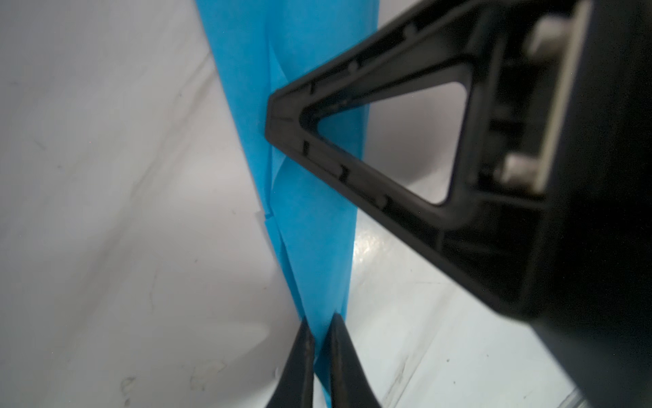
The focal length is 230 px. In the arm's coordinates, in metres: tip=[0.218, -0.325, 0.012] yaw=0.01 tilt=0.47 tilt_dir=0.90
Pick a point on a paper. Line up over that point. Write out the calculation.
Paper: pixel (317, 239)
Where the gripper would land: (317, 323)
Offset right in the picture ~ -0.001 m
Offset up in the picture ~ 0.035 m
Picture right, in the arm's axes = (cos(yaw), sin(yaw)) = (cos(0.01), sin(0.01)) = (1.000, 0.010)
Picture up, in the arm's axes = (-sin(yaw), cos(yaw)) = (-0.010, 1.000)
Move = offset right * picture right + offset up * picture up = -0.001 * (1.000, 0.010) + 0.035 * (-0.010, 1.000) = (-0.001, 0.035) m
Goal = tip + move = (0.218, -0.325) + (-0.001, 0.035) = (0.217, -0.290) m
Length of the move = sqrt((-0.001)**2 + 0.035**2) = 0.035 m
Lined up to begin with (within 0.02 m)? 0.035 >= 0.02, so no
